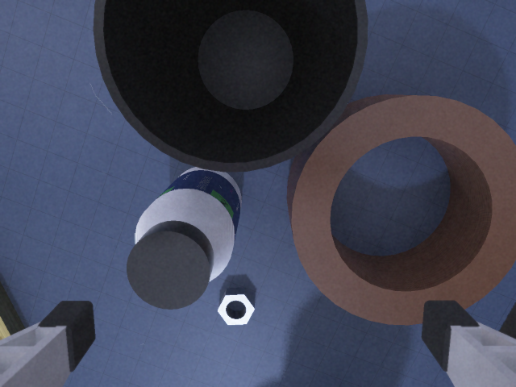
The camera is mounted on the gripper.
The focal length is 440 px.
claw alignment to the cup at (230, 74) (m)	0.015 left, then 0.071 up
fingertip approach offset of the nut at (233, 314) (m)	0.139
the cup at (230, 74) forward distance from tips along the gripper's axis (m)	0.138
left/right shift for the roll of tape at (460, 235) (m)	0.107 right
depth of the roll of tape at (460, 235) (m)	0.232
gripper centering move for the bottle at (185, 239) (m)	0.026 left, then 0.010 up
